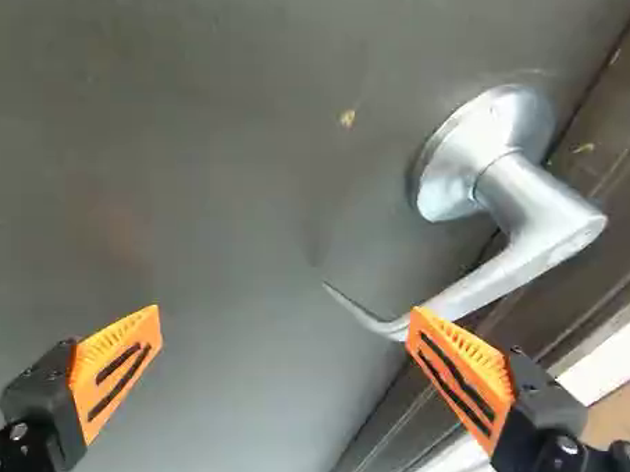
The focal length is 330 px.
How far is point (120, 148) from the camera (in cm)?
13.1
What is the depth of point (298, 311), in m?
0.250
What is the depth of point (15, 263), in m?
0.150
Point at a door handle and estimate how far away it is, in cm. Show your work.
Pixel: (477, 166)
Edge pixels: (443, 123), (526, 283)
Size in the image = √((526 − 443)² + (283 − 123)²) = 180 px
True size ≈ 8.8 cm
Depth = focal length × true size ÷ size in the image = 330 × 8.8 ÷ 180 = 16.1 cm
